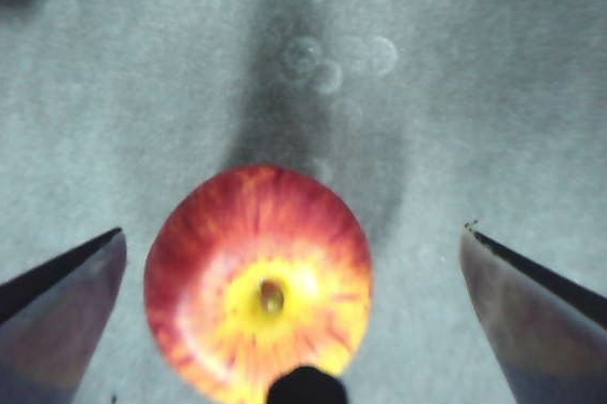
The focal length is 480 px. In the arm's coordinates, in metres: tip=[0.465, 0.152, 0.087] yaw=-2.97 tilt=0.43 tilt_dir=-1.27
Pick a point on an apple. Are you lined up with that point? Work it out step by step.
Apple: pixel (259, 281)
Going straight down, the gripper lands at: (300, 237)
Offset right in the picture ~ -0.011 m
Offset up in the picture ~ -0.013 m
Picture right, in the arm's axes = (cos(yaw), sin(yaw)) = (cos(-2.97), sin(-2.97)) = (-0.985, -0.171)
Picture up, in the arm's axes = (-sin(yaw), cos(yaw)) = (0.171, -0.985)
Move = offset right * picture right + offset up * picture up = -0.011 * (-0.985, -0.171) + (-0.013) * (0.171, -0.985) = (0.009, 0.015) m
Target = tip + move = (0.465, 0.152) + (0.009, 0.015) = (0.474, 0.167) m
Length of the move = sqrt(0.009**2 + 0.015**2) = 0.017 m
Lined up (within 0.02 m)? 0.017 < 0.02, so yes
